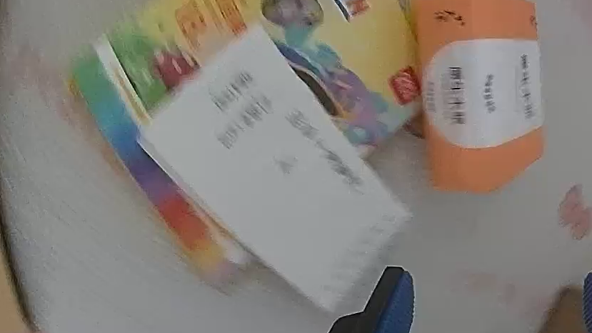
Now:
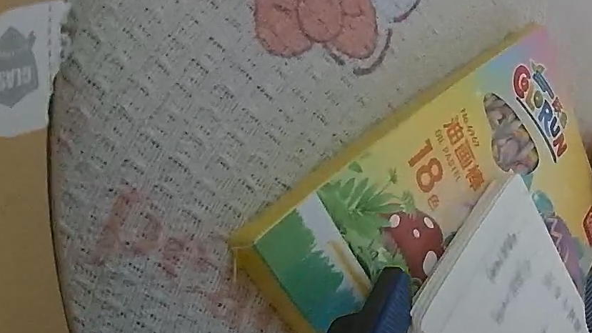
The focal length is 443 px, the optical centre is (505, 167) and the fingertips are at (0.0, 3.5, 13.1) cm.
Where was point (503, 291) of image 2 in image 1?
[233, 119]
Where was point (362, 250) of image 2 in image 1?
[132, 74]
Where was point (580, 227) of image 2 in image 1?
[384, 84]
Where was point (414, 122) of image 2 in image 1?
out of view
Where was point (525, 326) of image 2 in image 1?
[262, 154]
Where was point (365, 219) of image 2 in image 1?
[136, 53]
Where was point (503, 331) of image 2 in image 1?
[233, 154]
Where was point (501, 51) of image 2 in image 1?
out of view
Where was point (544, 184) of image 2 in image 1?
[329, 39]
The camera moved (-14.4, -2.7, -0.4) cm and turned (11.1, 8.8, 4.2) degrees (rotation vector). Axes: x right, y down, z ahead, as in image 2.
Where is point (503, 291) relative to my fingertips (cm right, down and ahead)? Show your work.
In image 1: (233, 119)
Lens distortion: too large to triangulate
Depth ~ 15.5 cm
Right of the camera ~ -0.1 cm
Down from the camera ~ 4.5 cm
Offset = (right, down, depth) - fingertips = (-0.1, 4.5, 15.5) - (0.0, 3.5, 13.1) = (-0.1, 1.0, 2.4) cm
Would the fingertips close on that exact spot? no
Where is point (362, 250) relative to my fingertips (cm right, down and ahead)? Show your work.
In image 1: (132, 74)
Lens distortion: too large to triangulate
Depth ~ 11.8 cm
Right of the camera ~ -4.0 cm
Down from the camera ~ 2.3 cm
Offset = (right, down, depth) - fingertips = (-4.0, 2.3, 11.8) - (0.0, 3.5, 13.1) = (-4.0, -1.2, -1.3) cm
Would the fingertips close on that exact spot? maybe
